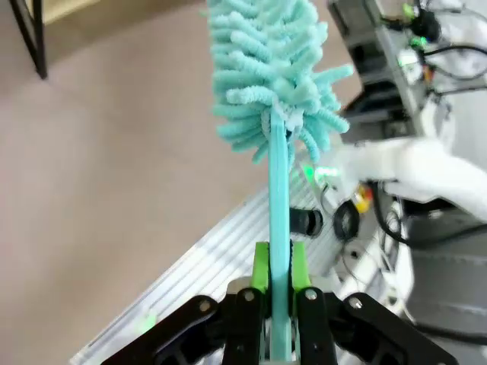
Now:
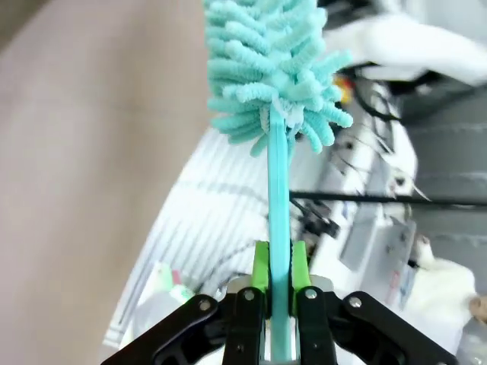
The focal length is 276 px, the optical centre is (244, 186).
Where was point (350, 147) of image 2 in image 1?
[356, 257]
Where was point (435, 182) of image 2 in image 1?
[424, 307]
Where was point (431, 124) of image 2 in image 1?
[436, 250]
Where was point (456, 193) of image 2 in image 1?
[441, 321]
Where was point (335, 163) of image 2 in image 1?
[338, 269]
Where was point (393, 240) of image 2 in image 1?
hidden
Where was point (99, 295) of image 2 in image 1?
[86, 317]
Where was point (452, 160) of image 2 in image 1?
[447, 288]
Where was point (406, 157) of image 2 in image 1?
[405, 279]
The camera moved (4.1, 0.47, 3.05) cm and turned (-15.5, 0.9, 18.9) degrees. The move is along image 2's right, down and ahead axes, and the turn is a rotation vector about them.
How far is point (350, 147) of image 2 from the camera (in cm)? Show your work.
In image 1: (356, 257)
Lens distortion: too large to triangulate
Estimated depth ~ 93.0 cm
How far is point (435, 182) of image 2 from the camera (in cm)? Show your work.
In image 1: (424, 307)
Lens distortion: too large to triangulate
Estimated depth ~ 231.5 cm
